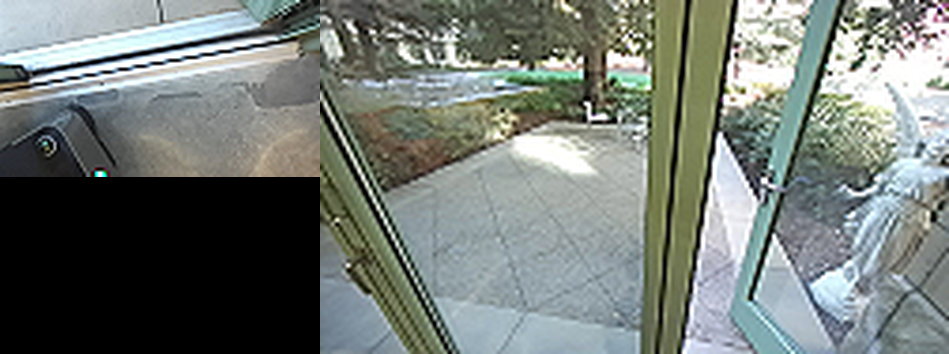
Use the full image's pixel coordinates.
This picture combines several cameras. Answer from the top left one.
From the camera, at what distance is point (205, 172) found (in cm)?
96.9

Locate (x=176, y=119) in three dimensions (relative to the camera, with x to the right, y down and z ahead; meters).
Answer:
(0.058, 0.112, 0.966)

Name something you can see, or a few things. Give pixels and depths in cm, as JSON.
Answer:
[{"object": "pale metal threshold", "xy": [158, 36], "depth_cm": 96.2}]

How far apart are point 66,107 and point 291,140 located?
2.711ft

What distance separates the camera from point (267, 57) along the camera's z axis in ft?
3.044

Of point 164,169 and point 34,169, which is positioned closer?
point 34,169

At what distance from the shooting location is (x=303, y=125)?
3.058ft

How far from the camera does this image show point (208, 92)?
0.951 meters

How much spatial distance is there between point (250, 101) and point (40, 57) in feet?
2.611

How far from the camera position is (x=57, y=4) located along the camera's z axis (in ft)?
3.363

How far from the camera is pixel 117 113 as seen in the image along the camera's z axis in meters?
0.981

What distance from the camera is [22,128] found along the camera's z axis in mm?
1039

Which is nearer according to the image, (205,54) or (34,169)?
(34,169)

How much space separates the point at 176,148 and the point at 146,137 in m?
0.116

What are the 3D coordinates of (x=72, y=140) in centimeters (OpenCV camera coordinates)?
(-24.0, 14.3, 73.2)

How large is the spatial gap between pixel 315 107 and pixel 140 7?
713 mm

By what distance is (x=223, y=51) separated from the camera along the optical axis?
941 millimetres
